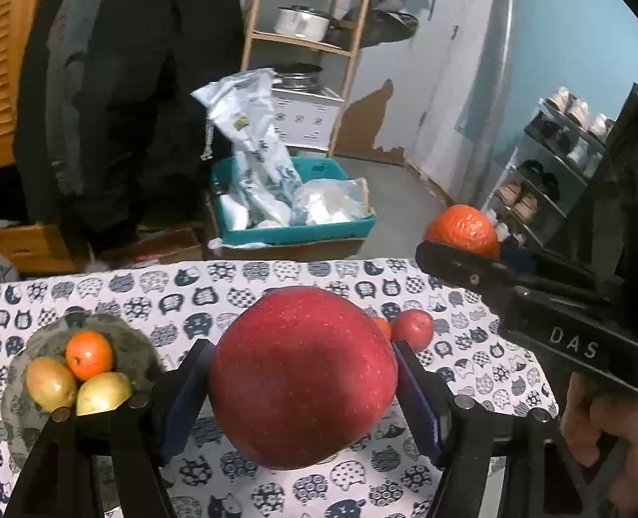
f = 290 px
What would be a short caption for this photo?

Gripper holding fruit over a cat-print tablecloth

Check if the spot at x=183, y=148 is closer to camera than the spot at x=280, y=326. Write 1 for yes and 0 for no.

0

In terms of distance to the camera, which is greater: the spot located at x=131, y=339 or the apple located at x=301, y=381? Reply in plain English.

Checking the spot located at x=131, y=339 against the apple located at x=301, y=381, the farther from the camera turns out to be the spot located at x=131, y=339.

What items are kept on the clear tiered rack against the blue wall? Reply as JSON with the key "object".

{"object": "shoes"}

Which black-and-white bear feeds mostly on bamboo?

The giant panda

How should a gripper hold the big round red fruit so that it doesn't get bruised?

Gently, around its widest part

